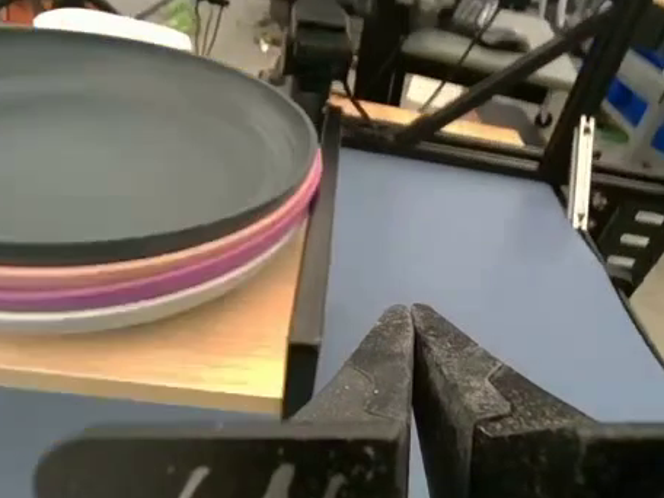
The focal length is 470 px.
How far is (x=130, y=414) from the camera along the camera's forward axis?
1.017ft

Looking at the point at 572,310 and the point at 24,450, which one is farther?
the point at 572,310

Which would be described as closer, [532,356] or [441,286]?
[532,356]

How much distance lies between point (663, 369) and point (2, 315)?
469 millimetres

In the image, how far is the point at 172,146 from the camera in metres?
0.260

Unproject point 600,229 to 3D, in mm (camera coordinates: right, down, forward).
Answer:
(442, -32, 740)

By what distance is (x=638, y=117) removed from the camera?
7.581ft

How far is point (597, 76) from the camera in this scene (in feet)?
1.958

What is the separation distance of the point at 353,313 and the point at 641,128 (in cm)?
235.5

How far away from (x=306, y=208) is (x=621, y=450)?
18.1cm

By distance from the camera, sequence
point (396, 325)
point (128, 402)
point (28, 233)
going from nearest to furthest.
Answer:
point (396, 325) → point (28, 233) → point (128, 402)

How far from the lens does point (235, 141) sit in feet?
0.856

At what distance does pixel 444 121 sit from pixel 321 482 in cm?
66.1

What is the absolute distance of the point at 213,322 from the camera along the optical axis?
0.197 meters

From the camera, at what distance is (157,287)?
16.1cm

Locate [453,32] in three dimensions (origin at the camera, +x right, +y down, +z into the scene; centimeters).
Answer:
(26.4, -46.9, 100.2)

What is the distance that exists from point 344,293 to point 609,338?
0.812 ft

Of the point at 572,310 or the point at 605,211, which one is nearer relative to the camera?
the point at 572,310

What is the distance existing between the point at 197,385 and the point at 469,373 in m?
0.128

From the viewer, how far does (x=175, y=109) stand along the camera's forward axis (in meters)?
0.276

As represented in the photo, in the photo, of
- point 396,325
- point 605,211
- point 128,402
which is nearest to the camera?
point 396,325

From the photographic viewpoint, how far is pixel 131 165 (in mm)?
244

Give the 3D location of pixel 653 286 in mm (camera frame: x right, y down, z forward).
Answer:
(1438, 167, 1992)
